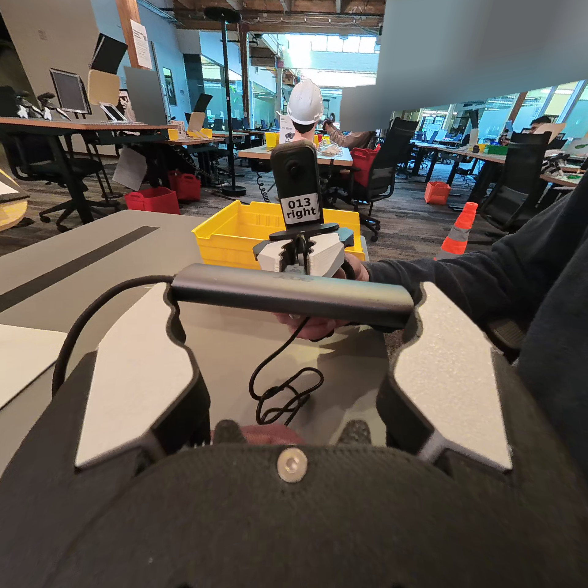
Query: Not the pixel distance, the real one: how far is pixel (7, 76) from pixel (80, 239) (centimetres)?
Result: 807.0
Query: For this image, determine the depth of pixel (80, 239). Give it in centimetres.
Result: 59.2
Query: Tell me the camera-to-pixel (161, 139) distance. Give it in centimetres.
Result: 246.4
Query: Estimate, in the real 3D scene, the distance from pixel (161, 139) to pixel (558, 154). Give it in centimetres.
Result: 370.5
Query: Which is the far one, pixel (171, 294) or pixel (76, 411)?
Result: pixel (171, 294)
